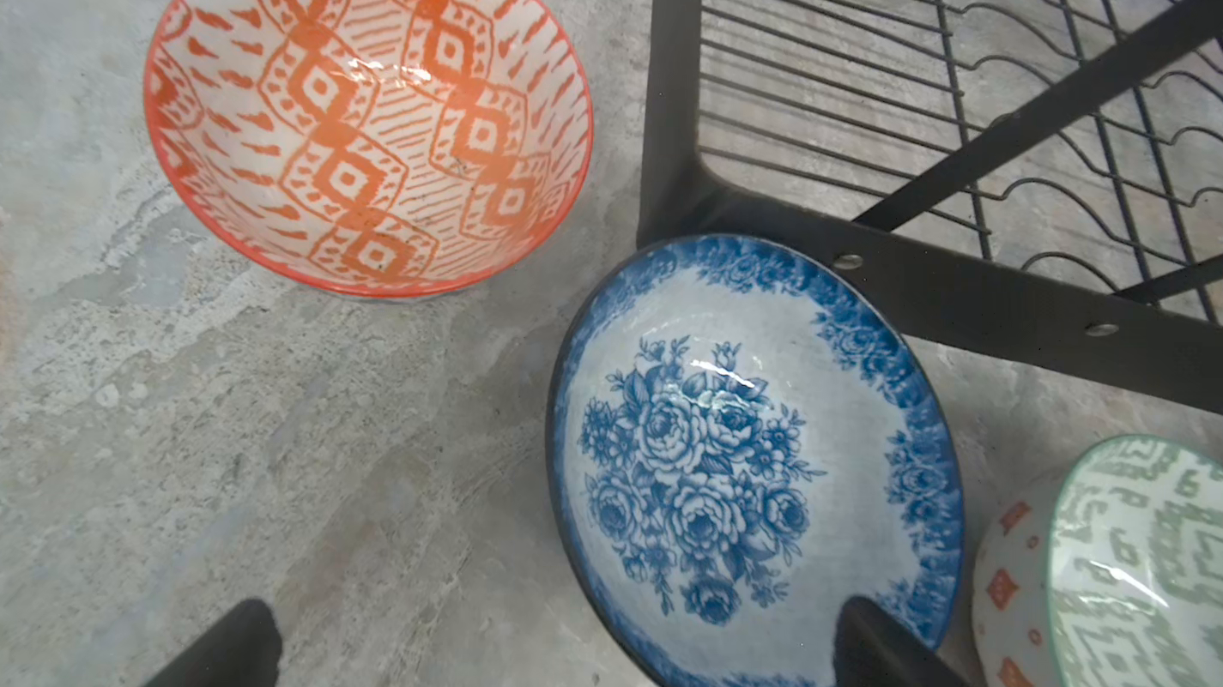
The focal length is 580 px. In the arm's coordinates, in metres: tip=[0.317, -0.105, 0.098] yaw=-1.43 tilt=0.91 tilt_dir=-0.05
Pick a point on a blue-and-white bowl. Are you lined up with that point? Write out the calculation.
Blue-and-white bowl: pixel (755, 472)
Where the gripper would land, going straight down: (481, 608)
Error right in the image: about 0.088 m
Error up in the image: about 0.037 m
Image right, in the arm's axes = (cos(yaw), sin(yaw)) = (cos(-1.43), sin(-1.43)) = (0.140, -0.990)
Image up, in the arm's axes = (-sin(yaw), cos(yaw)) = (0.990, 0.140)
Move = error right * image right + error up * image up = 0.088 * (0.140, -0.990) + 0.037 * (0.990, 0.140) = (0.049, -0.082) m
Target = tip + move = (0.317, -0.105) + (0.049, -0.082) = (0.366, -0.187) m
Length of the move = sqrt(0.049^2 + (-0.082)^2) = 0.096 m
Lined up (within 0.02 m)? 0.096 >= 0.02, so no
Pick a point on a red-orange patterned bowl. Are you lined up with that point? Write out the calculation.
Red-orange patterned bowl: pixel (372, 104)
Where the gripper would land, going straight down: (481, 608)
Error right in the image: about -0.048 m
Error up in the image: about 0.152 m
Image right, in the arm's axes = (cos(yaw), sin(yaw)) = (cos(-1.43), sin(-1.43)) = (0.140, -0.990)
Image up, in the arm's axes = (-sin(yaw), cos(yaw)) = (0.990, 0.140)
Move = error right * image right + error up * image up = -0.048 * (0.140, -0.990) + 0.152 * (0.990, 0.140) = (0.144, 0.069) m
Target = tip + move = (0.317, -0.105) + (0.144, 0.069) = (0.461, -0.036) m
Length of the move = sqrt(0.144^2 + 0.069^2) = 0.160 m
Lined up (within 0.02 m)? 0.160 >= 0.02, so no
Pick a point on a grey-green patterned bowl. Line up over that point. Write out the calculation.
Grey-green patterned bowl: pixel (1167, 647)
Where the gripper would land, going straight down: (481, 608)
Error right in the image: about 0.239 m
Error up in the image: about -0.016 m
Image right, in the arm's axes = (cos(yaw), sin(yaw)) = (cos(-1.43), sin(-1.43)) = (0.140, -0.990)
Image up, in the arm's axes = (-sin(yaw), cos(yaw)) = (0.990, 0.140)
Move = error right * image right + error up * image up = 0.239 * (0.140, -0.990) + (-0.016) * (0.990, 0.140) = (0.018, -0.239) m
Target = tip + move = (0.317, -0.105) + (0.018, -0.239) = (0.335, -0.344) m
Length of the move = sqrt(0.018^2 + (-0.239)^2) = 0.240 m
Lined up before moving (within 0.02 m)? 0.240 >= 0.02, so no
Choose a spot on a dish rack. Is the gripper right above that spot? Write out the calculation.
Dish rack: pixel (905, 43)
Where the gripper would land, going straight down: (481, 608)
Error right in the image: about 0.215 m
Error up in the image: about 0.250 m
Image right, in the arm's axes = (cos(yaw), sin(yaw)) = (cos(-1.43), sin(-1.43)) = (0.140, -0.990)
Image up, in the arm's axes = (-sin(yaw), cos(yaw)) = (0.990, 0.140)
Move = error right * image right + error up * image up = 0.215 * (0.140, -0.990) + 0.250 * (0.990, 0.140) = (0.278, -0.178) m
Target = tip + move = (0.317, -0.105) + (0.278, -0.178) = (0.595, -0.283) m
Length of the move = sqrt(0.278^2 + (-0.178)^2) = 0.330 m
Lined up (within 0.02 m)? 0.330 >= 0.02, so no
